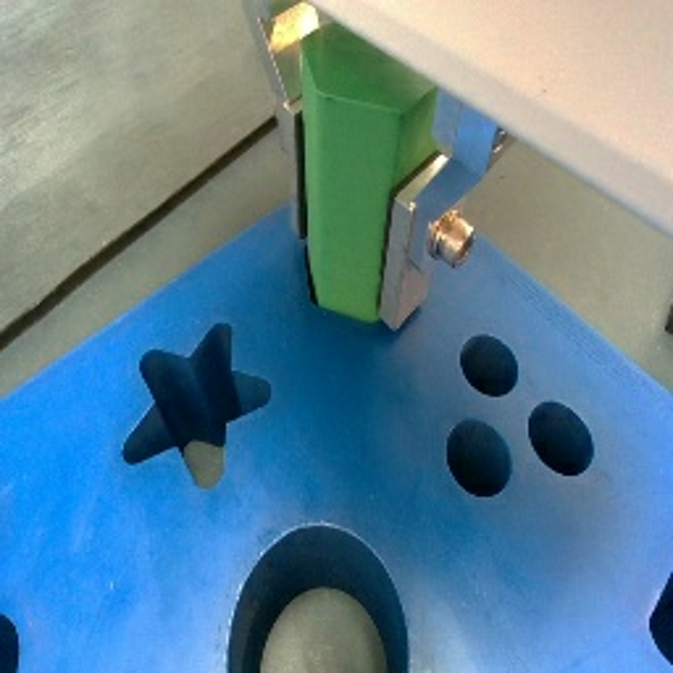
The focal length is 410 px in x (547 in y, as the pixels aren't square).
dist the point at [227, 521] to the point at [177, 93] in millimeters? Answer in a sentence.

The direct distance between the point at [227, 521] and the point at [177, 93] works out to 211 mm.

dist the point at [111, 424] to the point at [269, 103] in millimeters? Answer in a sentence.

The direct distance between the point at [111, 424] and the point at [269, 103] works out to 211 mm.

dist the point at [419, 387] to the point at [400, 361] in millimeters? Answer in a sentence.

The direct distance between the point at [419, 387] and the point at [400, 361] works out to 10 mm.

